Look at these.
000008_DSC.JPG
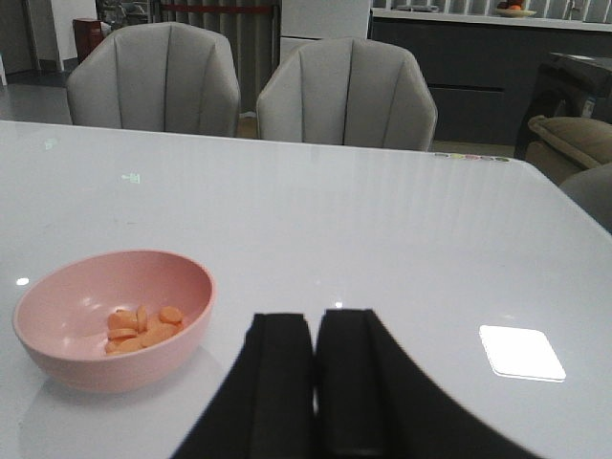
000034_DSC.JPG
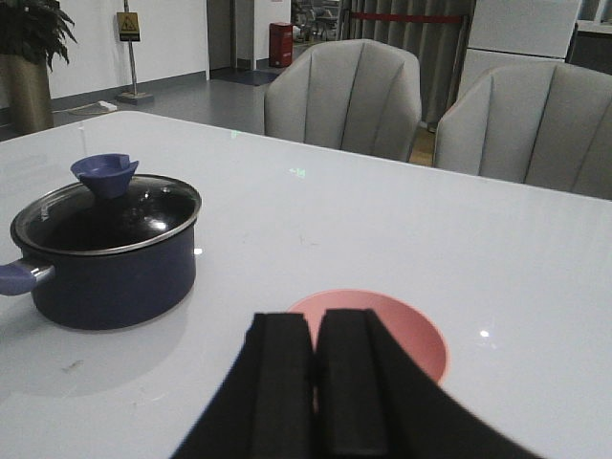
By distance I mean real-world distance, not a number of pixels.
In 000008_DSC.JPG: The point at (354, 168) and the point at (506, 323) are 41.9 centimetres apart.
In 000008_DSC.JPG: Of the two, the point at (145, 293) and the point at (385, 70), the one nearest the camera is the point at (145, 293).
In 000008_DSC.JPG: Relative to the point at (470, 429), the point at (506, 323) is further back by 36.2 centimetres.
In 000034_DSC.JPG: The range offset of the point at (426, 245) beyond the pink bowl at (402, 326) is 22.7 centimetres.
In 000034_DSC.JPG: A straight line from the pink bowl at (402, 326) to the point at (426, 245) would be 24.8 centimetres long.
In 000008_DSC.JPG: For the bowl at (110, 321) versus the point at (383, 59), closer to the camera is the bowl at (110, 321).
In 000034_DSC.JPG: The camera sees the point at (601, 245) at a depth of 66.4 centimetres.
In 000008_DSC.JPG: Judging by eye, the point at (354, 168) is 80.0 centimetres from the camera.
